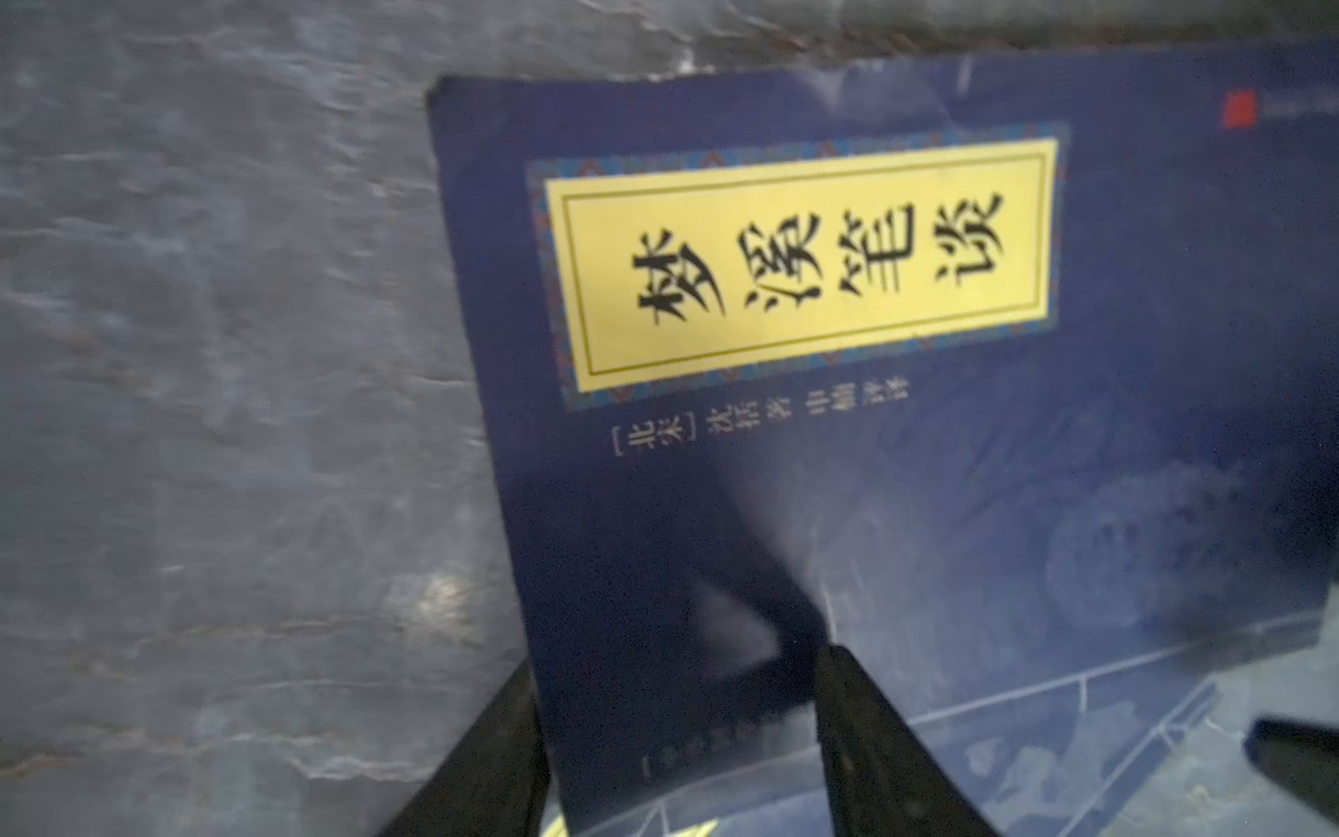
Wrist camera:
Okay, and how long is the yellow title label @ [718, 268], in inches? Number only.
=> 3.5
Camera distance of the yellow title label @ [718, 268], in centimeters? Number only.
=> 7.9
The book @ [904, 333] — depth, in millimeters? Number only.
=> 85
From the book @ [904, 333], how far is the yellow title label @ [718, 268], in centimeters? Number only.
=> 3.6
